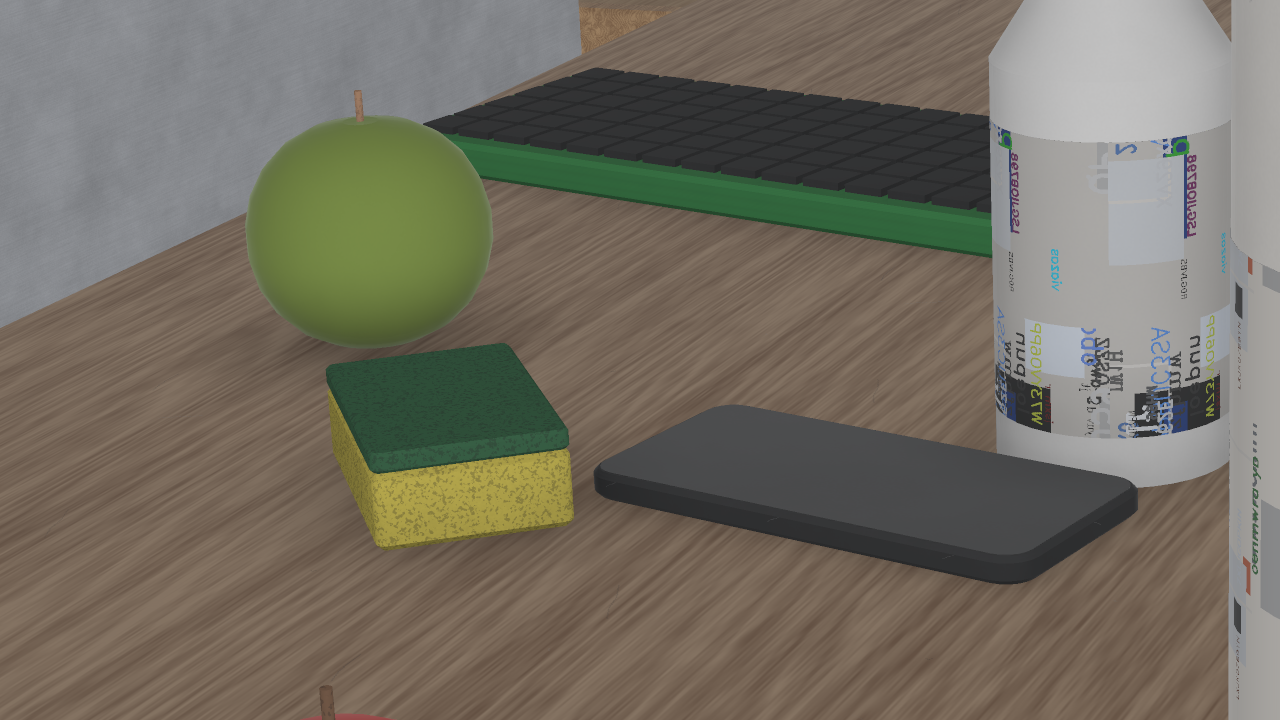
Query: Which would the camera see as farther away: the sponge at pixel (449,446) or the point at (321,690)?
Result: The sponge at pixel (449,446)
Query: Is the phone at pixel (870,492) less than 200cm out from the lens? (yes/no)
Result: Yes
Query: What is the true 3D distance from the sponge at pixel (449,446) to the phone at pixel (870,492) (cm)?
Result: 11.7cm
Query: checking depth order, the point at (58,446) or the point at (555,607) nearer the camera?
Result: The point at (555,607)
Query: Give me the range from the camera to the point at (789,386). [cm]
Result: 98.7cm
